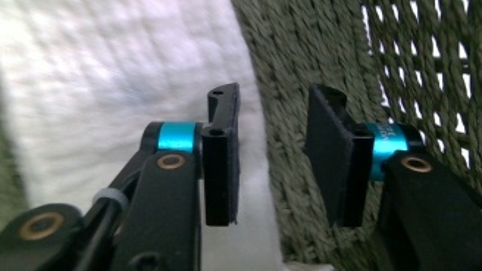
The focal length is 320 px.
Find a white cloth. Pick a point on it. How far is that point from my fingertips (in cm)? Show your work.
Where the fingertips would meet: pixel (269, 116), depth ≈ 11.4 cm
White cloth: pixel (115, 40), depth ≈ 12.0 cm
Ahead = object depth - fingertip depth = 12.0 - 11.4 = 0.6 cm
Right of the fingertips ≈ -5.8 cm
Down from the fingertips ≈ -2.8 cm
Total distance = √(ahead² + right² + down²) = √(0.6² + (-5.8)² + (-2.8)²) = 6.5 cm
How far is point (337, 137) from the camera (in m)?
0.081
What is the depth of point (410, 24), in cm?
11.5
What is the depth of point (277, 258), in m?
0.145
